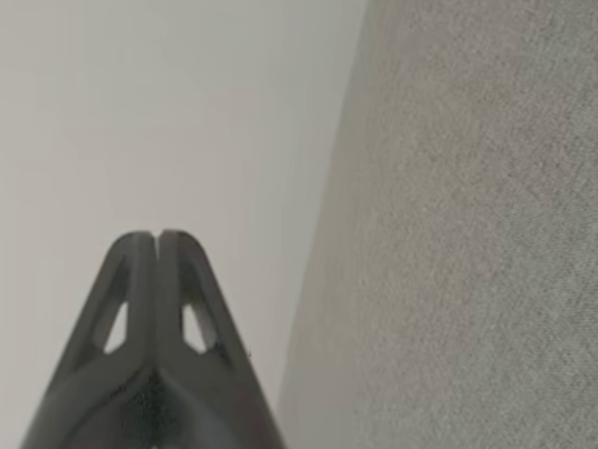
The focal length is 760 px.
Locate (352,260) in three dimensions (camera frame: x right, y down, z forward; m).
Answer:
(0.027, 0.018, 0.422)

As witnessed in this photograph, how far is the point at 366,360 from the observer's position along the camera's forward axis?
0.397 m

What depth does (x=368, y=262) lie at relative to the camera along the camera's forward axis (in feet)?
1.288

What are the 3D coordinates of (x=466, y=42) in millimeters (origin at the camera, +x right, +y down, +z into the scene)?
(60, -66, 286)

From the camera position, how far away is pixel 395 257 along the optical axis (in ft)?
1.167

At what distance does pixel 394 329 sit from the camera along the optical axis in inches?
13.99

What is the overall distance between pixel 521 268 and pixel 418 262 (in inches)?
3.20

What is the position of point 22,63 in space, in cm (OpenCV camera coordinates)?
(-20.2, -11.7, 52.9)

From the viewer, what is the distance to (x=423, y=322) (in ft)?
1.060

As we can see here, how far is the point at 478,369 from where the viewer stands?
279 mm

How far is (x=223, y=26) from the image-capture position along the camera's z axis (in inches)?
21.79

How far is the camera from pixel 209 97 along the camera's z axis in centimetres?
58.0

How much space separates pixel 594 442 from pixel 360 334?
190 millimetres

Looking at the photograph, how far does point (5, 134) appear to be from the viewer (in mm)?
547
